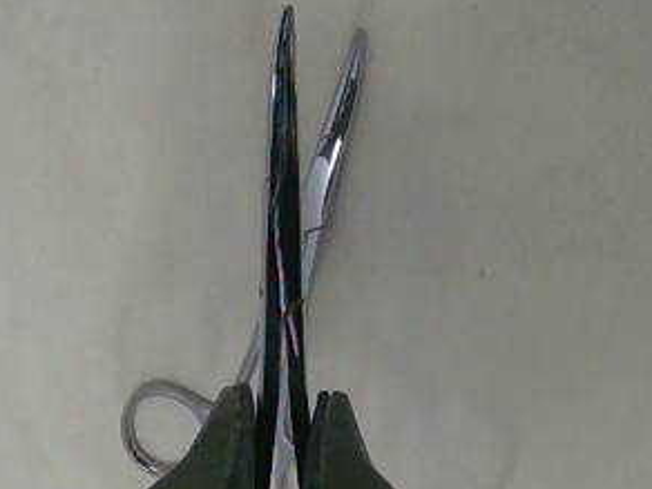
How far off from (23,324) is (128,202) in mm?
48

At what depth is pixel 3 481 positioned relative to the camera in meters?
0.243

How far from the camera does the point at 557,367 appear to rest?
0.187 m

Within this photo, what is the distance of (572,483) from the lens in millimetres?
198

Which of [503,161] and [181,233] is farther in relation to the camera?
[181,233]

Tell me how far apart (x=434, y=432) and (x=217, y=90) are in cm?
9.1

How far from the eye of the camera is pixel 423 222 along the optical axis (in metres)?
0.181

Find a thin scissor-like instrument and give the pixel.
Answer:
[286,211]

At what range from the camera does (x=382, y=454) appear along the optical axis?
0.680 ft

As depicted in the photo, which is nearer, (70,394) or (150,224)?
(150,224)

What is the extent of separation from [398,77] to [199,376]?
3.44 inches

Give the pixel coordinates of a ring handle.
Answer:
(146, 425)

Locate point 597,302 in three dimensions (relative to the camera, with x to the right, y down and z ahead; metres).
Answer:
(0.055, 0.012, 0.179)

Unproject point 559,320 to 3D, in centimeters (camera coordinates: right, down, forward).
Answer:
(4.9, 1.6, 18.2)

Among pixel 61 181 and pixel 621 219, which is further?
pixel 61 181

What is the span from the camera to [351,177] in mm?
181

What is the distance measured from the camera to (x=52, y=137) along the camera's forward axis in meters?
0.194

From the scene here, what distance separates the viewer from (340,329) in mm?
196
